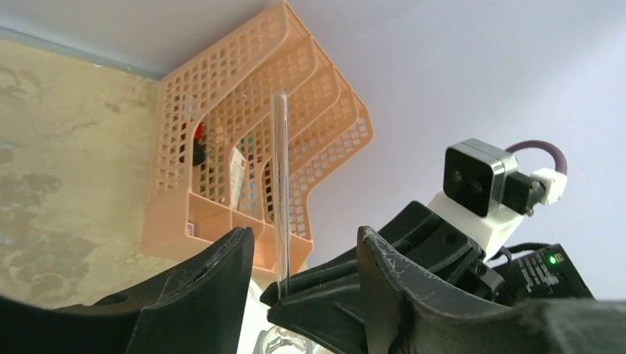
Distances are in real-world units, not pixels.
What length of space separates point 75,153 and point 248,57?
0.861ft

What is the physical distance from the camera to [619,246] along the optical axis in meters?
0.586

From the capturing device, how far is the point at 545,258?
0.238 m

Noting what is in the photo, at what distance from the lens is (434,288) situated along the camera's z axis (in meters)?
0.081

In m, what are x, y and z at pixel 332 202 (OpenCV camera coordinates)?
(0.047, 0.061, 0.825)

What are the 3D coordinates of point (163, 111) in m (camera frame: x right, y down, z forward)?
(-0.250, -0.110, 0.580)

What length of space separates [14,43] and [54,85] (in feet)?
0.192

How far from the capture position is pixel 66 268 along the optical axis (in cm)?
38.5

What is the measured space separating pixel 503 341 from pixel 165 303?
6.0cm

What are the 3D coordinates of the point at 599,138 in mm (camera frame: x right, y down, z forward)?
(511, -69, 594)

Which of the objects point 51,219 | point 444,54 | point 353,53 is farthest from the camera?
point 353,53

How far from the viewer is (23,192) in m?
0.376

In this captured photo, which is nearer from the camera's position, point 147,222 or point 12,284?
point 12,284

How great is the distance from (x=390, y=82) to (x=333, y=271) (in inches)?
24.99

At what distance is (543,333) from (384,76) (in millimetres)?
778

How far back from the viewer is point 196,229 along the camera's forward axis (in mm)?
542

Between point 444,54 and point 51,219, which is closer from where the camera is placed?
point 51,219

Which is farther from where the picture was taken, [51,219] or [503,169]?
[51,219]

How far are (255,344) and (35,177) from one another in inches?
15.53

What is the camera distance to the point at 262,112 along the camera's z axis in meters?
0.572

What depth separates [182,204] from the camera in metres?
0.457

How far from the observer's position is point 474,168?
219mm

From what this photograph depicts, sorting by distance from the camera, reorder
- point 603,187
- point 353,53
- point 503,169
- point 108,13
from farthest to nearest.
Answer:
1. point 353,53
2. point 603,187
3. point 108,13
4. point 503,169
